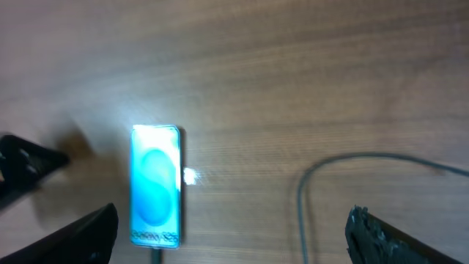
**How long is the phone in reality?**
About 149 mm

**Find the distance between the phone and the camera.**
About 303 mm

